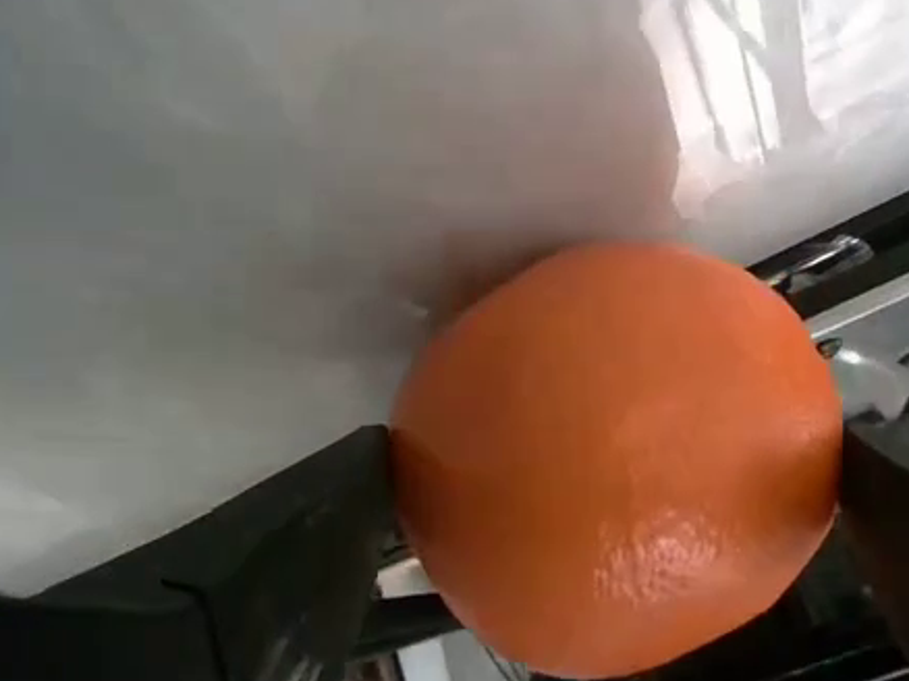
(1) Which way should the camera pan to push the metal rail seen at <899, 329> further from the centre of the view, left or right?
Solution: left
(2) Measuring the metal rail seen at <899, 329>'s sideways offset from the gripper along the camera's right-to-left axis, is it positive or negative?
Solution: negative
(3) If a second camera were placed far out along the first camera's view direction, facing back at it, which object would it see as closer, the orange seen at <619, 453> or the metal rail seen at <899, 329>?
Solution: the metal rail
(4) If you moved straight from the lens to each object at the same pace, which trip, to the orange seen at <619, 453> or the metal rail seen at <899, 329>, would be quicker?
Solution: the orange
